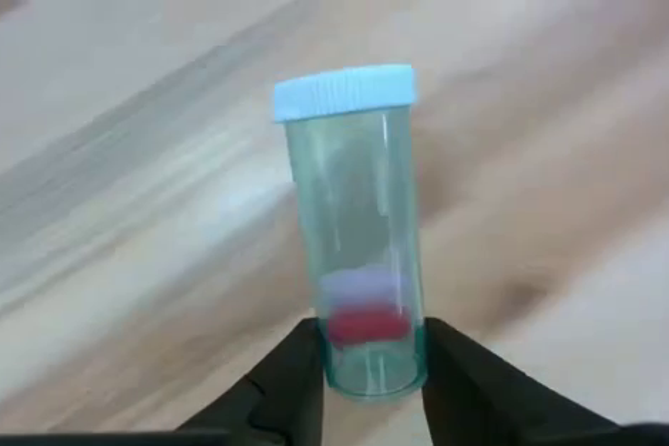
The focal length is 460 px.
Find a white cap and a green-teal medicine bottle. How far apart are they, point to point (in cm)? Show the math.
White cap: pixel (345, 91), depth ≈ 7.9 cm
Green-teal medicine bottle: pixel (356, 230), depth ≈ 8.8 cm
Gap in the image plane ≈ 2.3 cm
Depth gap = 8.8 − 7.9 = 0.9 cm
Total distance = √(gap in the image plane² + depth gap²) = √(2.3² + 0.9²) = 2.5 cm
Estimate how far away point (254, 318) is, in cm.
14.5
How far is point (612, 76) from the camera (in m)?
0.163
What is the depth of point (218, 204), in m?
0.147
